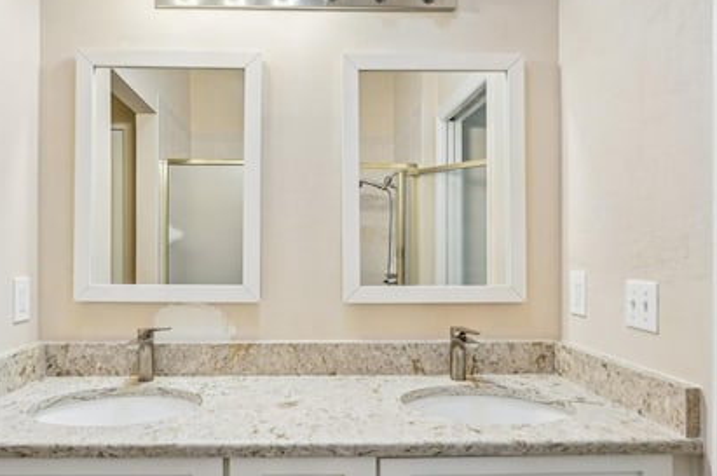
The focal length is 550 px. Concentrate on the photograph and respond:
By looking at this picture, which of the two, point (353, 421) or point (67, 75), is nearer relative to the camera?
point (353, 421)

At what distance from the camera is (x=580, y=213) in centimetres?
162

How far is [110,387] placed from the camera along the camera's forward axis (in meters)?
1.47

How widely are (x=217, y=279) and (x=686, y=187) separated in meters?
1.22

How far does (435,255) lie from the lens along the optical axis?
169cm

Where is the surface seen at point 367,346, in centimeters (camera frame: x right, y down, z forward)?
(2, 33, 166)

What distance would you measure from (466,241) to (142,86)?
3.60 feet

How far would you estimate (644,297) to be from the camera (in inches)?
50.5

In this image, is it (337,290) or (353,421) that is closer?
(353,421)

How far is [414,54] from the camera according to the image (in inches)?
67.8

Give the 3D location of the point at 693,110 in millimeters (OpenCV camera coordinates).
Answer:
(665, -251, 1149)

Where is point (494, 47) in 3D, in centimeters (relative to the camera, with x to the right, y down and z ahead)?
(42, -59, 176)

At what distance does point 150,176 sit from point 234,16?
0.56m

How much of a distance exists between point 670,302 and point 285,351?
101 centimetres

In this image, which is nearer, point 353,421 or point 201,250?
point 353,421

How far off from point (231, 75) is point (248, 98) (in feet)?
0.30

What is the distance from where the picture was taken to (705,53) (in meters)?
1.12

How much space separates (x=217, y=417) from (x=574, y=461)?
2.54 ft

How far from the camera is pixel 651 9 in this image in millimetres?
1300

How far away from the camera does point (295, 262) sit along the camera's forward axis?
1681 millimetres

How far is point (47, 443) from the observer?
3.38ft
